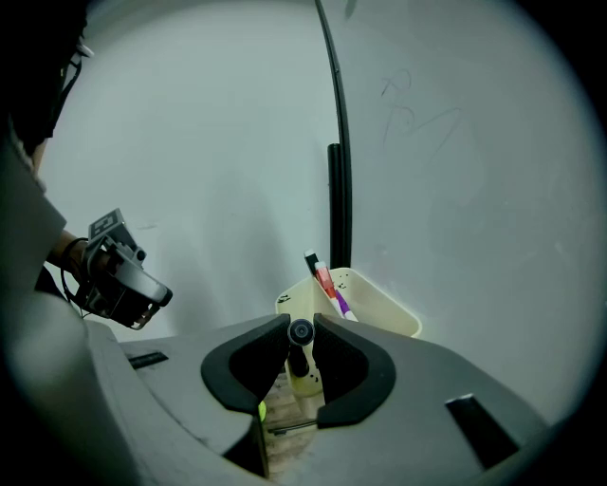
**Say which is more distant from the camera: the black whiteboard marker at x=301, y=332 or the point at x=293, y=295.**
point at x=293, y=295

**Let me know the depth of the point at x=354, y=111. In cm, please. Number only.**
12.7

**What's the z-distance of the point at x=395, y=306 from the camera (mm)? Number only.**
109

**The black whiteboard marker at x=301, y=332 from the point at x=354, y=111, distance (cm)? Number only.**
22.8

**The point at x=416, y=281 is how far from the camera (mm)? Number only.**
90

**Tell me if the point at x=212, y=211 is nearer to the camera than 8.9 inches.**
nope

